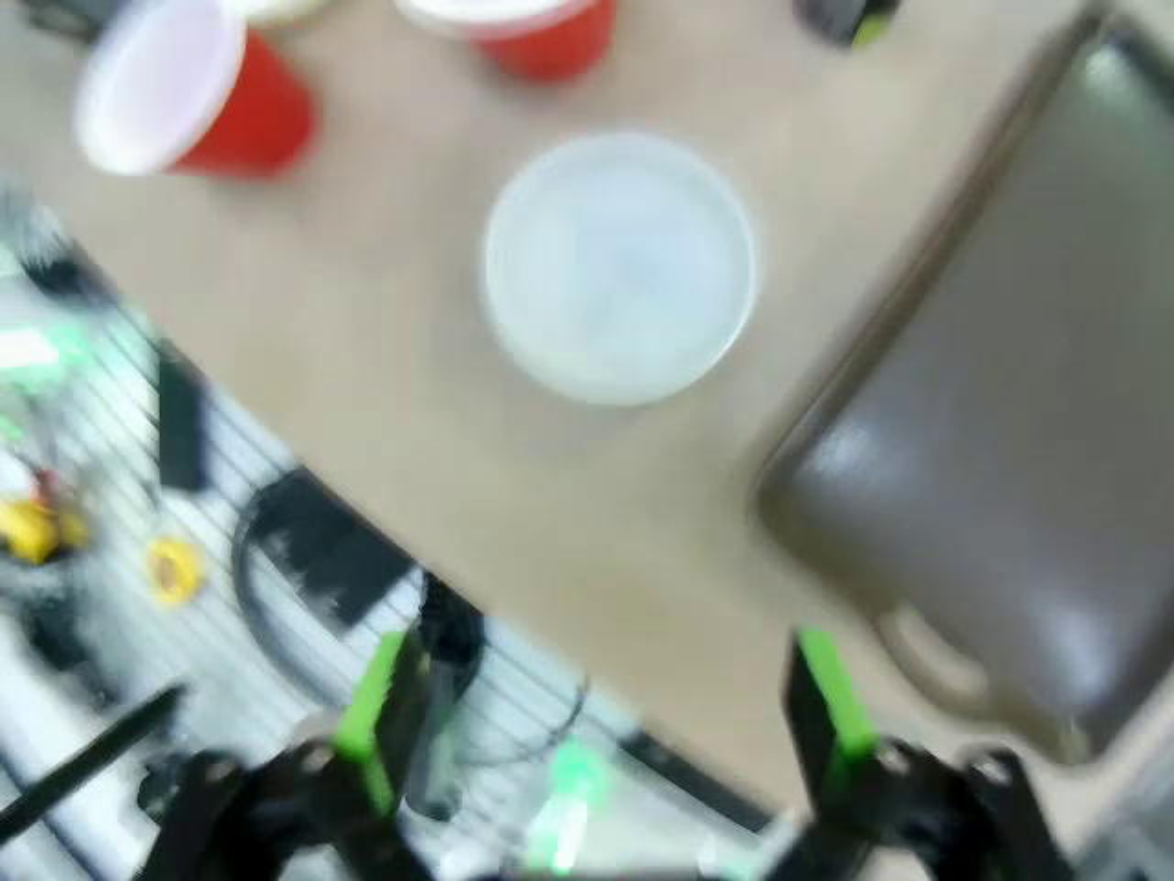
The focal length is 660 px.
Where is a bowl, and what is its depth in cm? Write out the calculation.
Pixel: (619, 268)
Edges: (479, 267), (756, 267)
Apparent size = 756 - 479 = 277 px
True size: about 13.3 cm
Depth = focal length * true size / apparent size = 660 * 13.3 / 277 = 31.7 cm
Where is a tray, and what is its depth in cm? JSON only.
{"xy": [1028, 459], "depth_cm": 28.6}
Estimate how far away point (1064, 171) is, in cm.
26.3
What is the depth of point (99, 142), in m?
0.228
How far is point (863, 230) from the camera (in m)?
0.288
